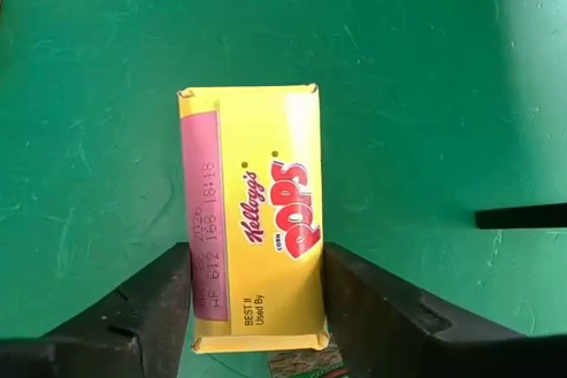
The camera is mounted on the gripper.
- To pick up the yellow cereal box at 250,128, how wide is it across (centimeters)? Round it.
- 4 cm
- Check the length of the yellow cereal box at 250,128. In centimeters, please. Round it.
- 7 cm
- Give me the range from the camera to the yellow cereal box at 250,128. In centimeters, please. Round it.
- 10 cm
